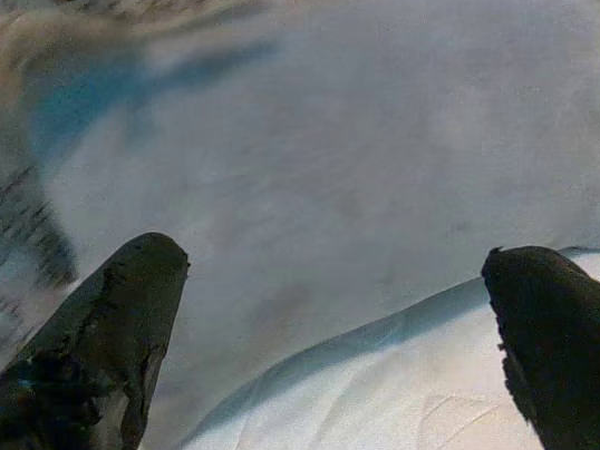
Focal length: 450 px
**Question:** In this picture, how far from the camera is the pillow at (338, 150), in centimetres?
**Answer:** 24.6 centimetres

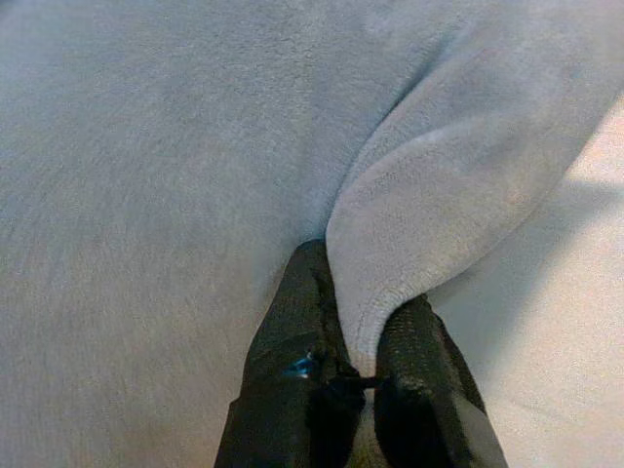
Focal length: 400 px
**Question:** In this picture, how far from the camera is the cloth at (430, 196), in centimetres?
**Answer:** 7.7 centimetres

